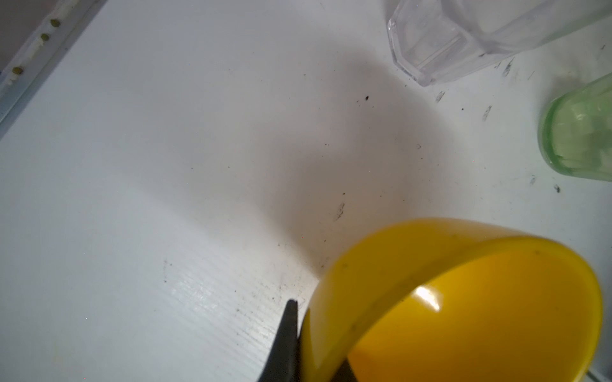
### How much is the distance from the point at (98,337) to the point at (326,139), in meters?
about 0.180 meters

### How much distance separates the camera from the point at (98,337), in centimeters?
about 12.8 centimeters

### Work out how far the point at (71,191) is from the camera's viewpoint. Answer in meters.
about 0.126 meters

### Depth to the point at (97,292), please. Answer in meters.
about 0.128 meters

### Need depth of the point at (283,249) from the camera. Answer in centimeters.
about 14.2 centimeters

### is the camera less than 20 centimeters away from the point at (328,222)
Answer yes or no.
yes

